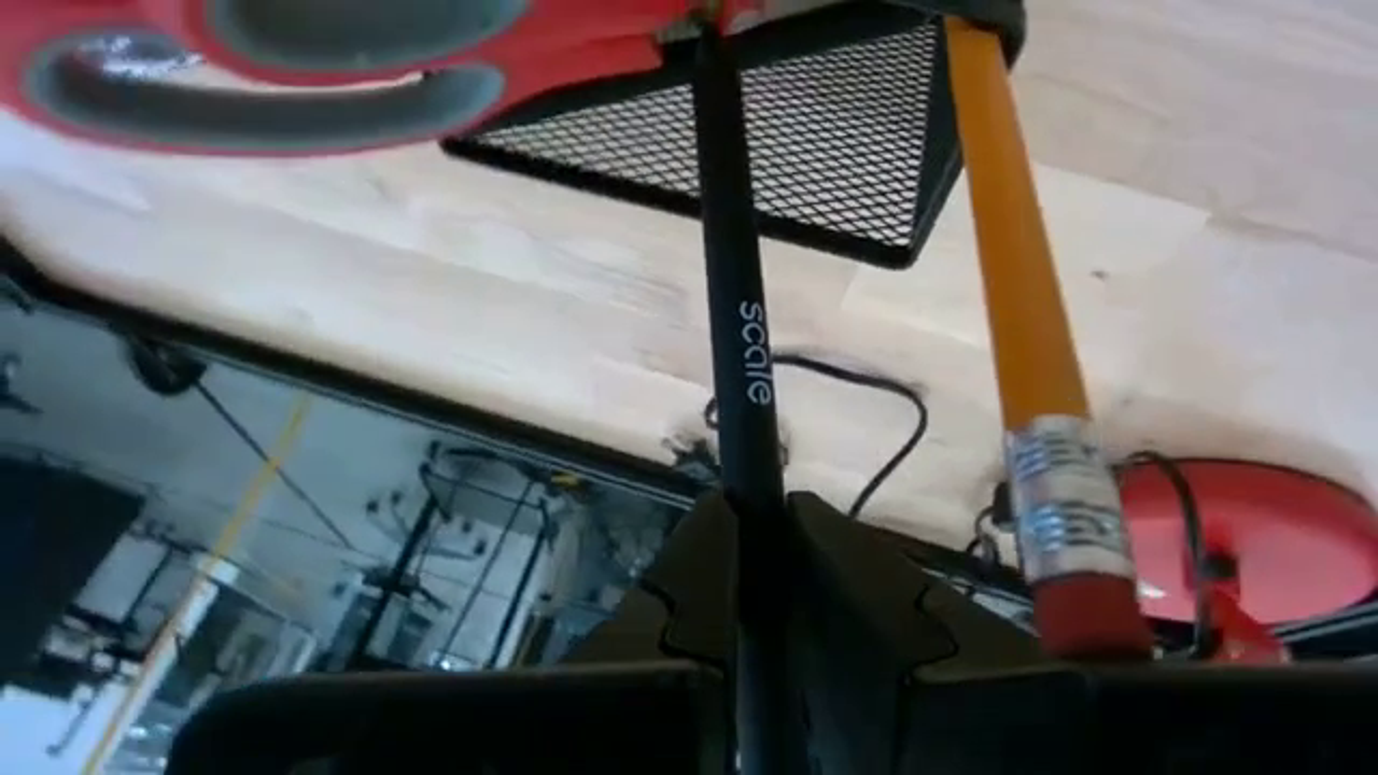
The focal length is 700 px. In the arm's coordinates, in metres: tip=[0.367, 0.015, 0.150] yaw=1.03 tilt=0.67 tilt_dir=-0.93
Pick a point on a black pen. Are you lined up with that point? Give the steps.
Black pen: at (733, 280)
Spot straight below the gripper: (893, 18)
Offset right in the picture: about -0.013 m
Offset up in the picture: about 0.019 m (as if seen from straight overhead; perspective puts the point's pixel below the landing spot)
Picture right, in the arm's axes = (cos(yaw), sin(yaw)) = (cos(1.03), sin(1.03)) = (0.515, 0.857)
Picture up, in the arm's axes = (-sin(yaw), cos(yaw)) = (-0.857, 0.515)
Move = offset right * picture right + offset up * picture up = -0.013 * (0.515, 0.857) + 0.019 * (-0.857, 0.515) = (-0.023, -0.001) m
New position = tip + move = (0.367, 0.015) + (-0.023, -0.001) = (0.344, 0.014) m
Distance to move = sqrt((-0.023)^2 + (-0.001)^2) = 0.023 m
Lined up (within 0.02 m)? 0.023 >= 0.02, so no
